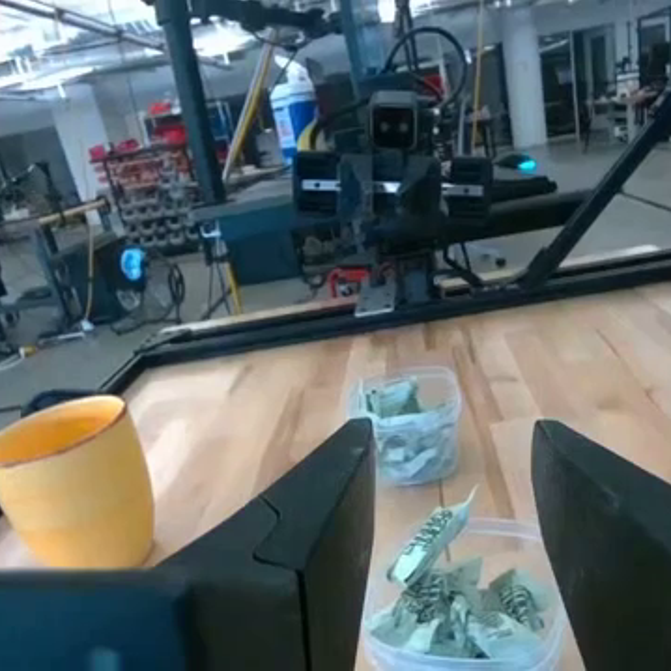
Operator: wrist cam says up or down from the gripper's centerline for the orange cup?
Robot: down
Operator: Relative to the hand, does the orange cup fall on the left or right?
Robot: left
